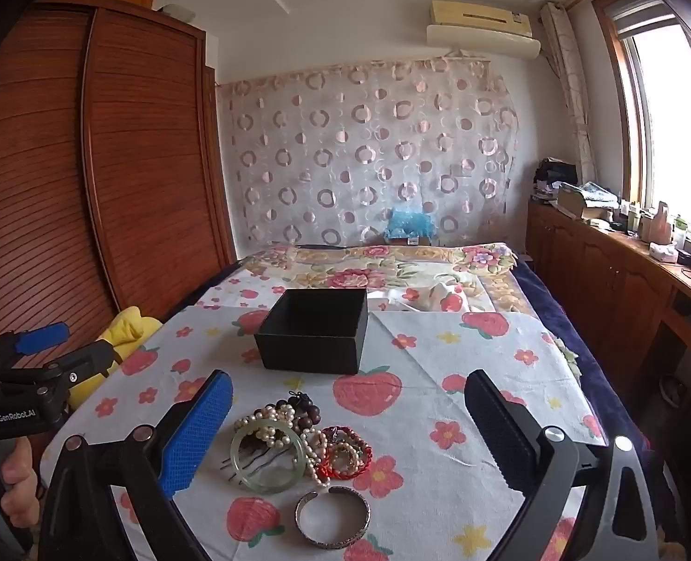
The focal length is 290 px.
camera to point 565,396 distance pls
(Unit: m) Around 0.240 m.
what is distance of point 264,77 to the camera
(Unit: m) Around 1.803 m.
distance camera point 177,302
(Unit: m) Around 1.080 m.
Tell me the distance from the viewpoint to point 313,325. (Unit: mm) Around 438 mm.
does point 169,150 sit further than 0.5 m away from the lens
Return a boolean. True
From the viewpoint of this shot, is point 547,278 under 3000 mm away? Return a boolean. True
